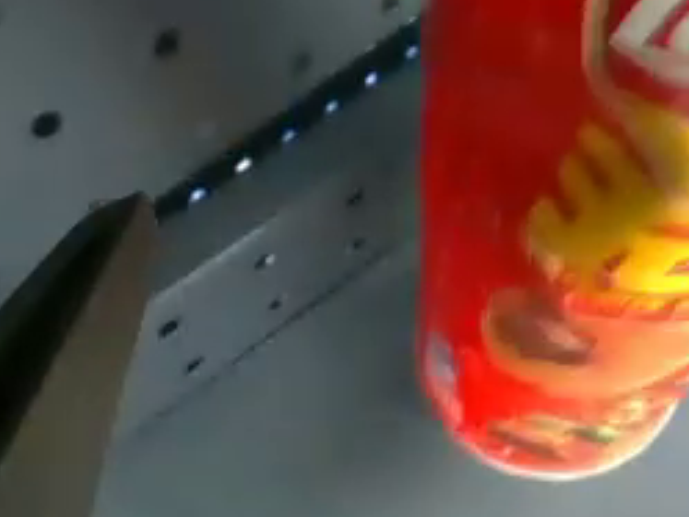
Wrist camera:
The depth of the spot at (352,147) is 22.4 cm.
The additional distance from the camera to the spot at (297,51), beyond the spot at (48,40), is 4.4 cm.
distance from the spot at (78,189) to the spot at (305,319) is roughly 7.8 cm
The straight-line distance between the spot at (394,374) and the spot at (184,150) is 8.2 cm.
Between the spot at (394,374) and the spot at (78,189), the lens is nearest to the spot at (78,189).
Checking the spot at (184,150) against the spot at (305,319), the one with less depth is the spot at (184,150).
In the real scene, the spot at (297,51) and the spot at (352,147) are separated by 2.8 cm, point to point.
